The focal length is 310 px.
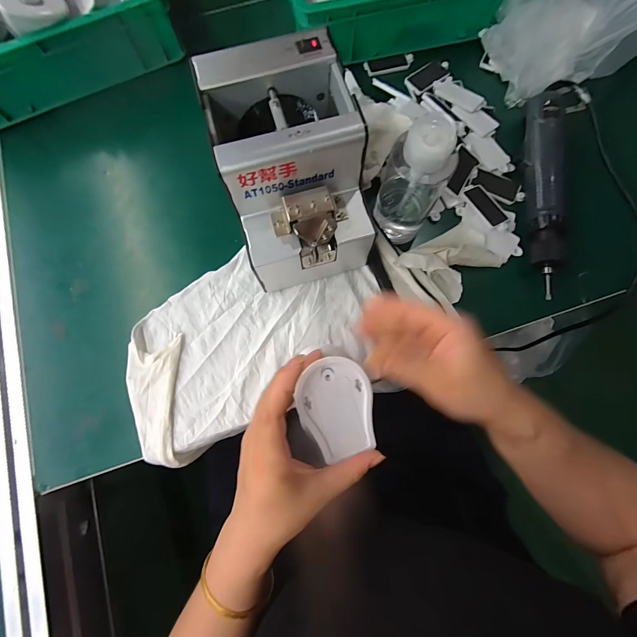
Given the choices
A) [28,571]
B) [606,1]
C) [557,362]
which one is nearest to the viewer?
[28,571]

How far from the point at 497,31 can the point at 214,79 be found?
39.7 centimetres

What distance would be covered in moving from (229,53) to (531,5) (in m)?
0.40

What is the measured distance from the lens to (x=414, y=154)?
0.883 feet

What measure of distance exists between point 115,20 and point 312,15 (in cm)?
24.4

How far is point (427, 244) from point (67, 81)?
1.715 feet

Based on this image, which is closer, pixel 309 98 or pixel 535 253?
pixel 309 98

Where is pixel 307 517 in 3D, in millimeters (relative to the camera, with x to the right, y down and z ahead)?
(-8, 153, 236)

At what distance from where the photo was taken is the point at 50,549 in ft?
1.03

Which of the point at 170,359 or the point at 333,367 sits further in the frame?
the point at 170,359

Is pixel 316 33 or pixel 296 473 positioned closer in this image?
pixel 296 473

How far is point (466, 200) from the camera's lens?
382 mm

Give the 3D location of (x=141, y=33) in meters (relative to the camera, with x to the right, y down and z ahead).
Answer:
(-0.231, -0.371, 0.400)

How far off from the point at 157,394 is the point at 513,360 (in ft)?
2.50

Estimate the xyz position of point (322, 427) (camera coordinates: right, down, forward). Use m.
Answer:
(0.004, 0.091, 0.257)

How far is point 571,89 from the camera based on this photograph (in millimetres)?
399

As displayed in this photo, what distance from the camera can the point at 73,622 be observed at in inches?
12.28

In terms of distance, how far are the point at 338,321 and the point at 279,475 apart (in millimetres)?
182

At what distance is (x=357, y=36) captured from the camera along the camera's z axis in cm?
41.0

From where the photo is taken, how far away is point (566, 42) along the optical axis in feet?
1.26

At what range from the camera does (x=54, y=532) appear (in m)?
0.32

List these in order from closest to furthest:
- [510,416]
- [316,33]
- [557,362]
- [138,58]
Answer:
[510,416] < [316,33] < [138,58] < [557,362]

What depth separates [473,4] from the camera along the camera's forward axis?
1.331 feet
